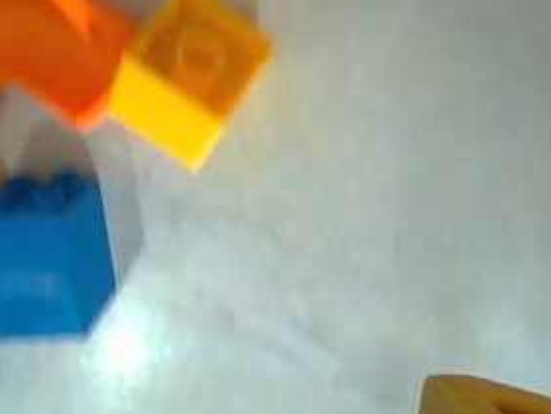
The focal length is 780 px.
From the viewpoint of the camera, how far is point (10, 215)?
211mm

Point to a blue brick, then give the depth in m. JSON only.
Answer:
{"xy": [40, 255], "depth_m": 0.211}

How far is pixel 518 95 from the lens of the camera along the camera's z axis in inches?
8.61

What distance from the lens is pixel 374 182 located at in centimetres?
23.0

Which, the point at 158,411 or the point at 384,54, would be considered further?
the point at 158,411

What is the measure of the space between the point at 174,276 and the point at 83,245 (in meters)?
0.035

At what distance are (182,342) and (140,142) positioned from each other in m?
0.066

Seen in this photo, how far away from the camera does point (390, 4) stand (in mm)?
214

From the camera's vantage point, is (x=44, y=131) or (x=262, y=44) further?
(x=44, y=131)

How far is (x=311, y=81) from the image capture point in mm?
222

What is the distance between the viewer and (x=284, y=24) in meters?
0.217

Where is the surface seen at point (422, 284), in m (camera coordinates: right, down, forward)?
(0.042, 0.022, 0.238)

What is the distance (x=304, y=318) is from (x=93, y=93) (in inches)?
3.71

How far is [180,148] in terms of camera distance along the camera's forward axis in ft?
0.700

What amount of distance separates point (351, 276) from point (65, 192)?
3.49 inches

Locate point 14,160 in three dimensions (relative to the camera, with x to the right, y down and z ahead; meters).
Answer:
(-0.082, -0.014, 0.237)

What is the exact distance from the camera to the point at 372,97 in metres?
0.222

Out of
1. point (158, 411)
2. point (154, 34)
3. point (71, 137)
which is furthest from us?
point (158, 411)
